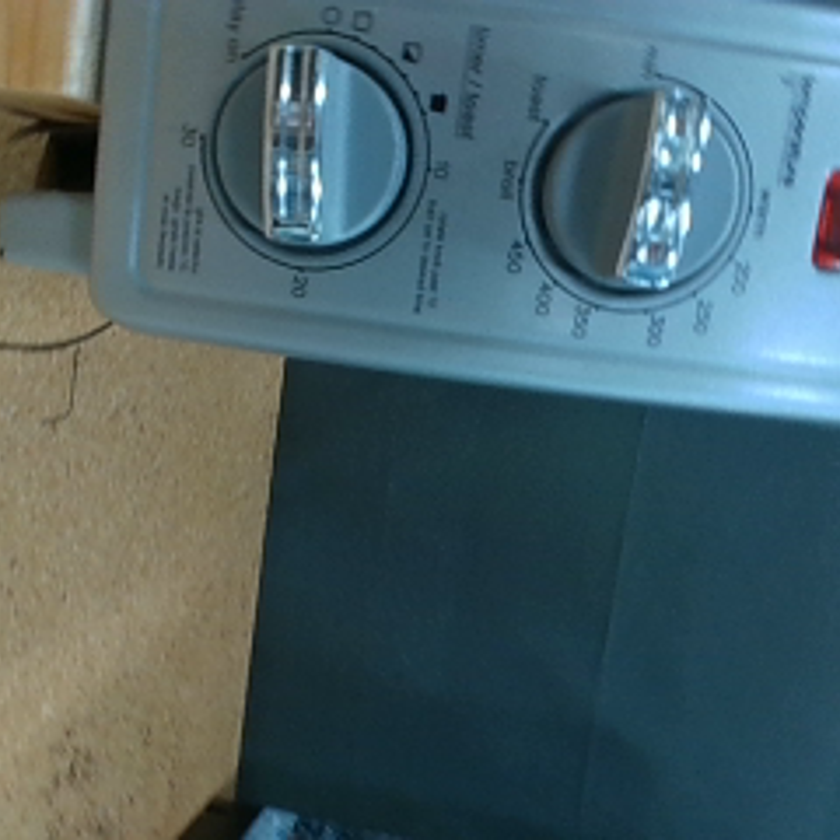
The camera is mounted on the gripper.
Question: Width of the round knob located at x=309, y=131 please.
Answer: 36 mm

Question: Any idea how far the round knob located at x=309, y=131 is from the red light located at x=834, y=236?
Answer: 101 mm

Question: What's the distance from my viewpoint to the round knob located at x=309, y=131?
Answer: 185 mm

